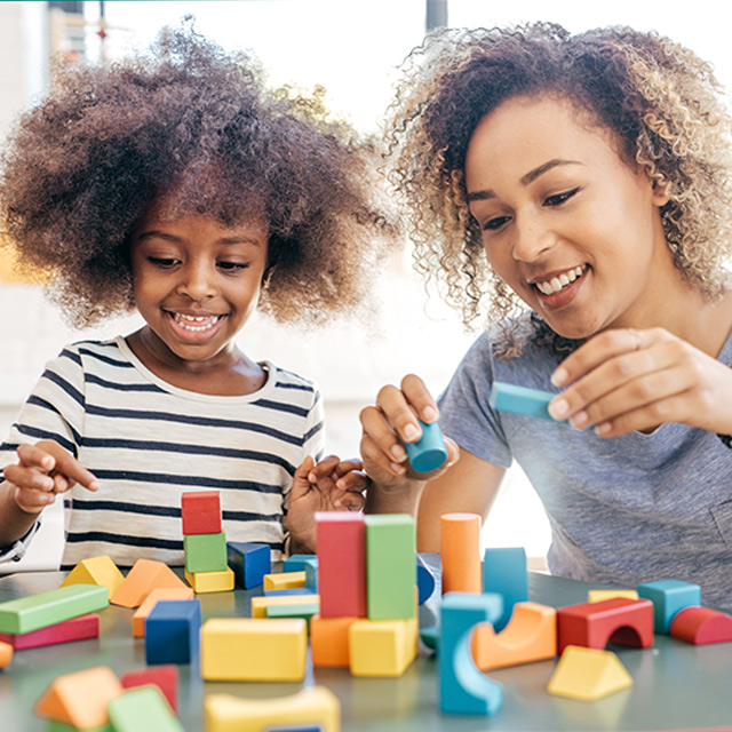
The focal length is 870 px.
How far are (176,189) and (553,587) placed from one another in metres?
0.69

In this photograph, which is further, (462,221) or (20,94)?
(20,94)

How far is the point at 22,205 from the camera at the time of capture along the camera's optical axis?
1252 millimetres

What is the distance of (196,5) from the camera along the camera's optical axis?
282 cm

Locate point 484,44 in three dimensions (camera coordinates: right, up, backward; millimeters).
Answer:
(157, 427, -1147)

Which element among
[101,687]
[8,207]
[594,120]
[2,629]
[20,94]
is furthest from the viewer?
[20,94]

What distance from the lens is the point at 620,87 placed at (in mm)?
1062

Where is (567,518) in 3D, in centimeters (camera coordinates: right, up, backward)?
(27, -21, -117)

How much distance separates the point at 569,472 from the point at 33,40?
96.5 inches

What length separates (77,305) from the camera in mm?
1371

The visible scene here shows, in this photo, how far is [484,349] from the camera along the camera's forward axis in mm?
1271

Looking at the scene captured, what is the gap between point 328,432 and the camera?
9.42ft

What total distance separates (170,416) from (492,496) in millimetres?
475

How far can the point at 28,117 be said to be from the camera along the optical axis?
127 cm

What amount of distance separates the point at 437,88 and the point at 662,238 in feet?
1.18

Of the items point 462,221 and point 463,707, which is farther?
point 462,221

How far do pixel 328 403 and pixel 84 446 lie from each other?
1.77 m

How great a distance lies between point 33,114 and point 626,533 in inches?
40.0

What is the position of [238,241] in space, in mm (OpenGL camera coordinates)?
(-170, 166, -1156)

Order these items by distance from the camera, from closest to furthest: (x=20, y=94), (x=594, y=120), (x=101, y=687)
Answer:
(x=101, y=687)
(x=594, y=120)
(x=20, y=94)

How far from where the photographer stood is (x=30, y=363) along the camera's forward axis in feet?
9.16

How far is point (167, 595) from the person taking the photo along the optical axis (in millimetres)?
775
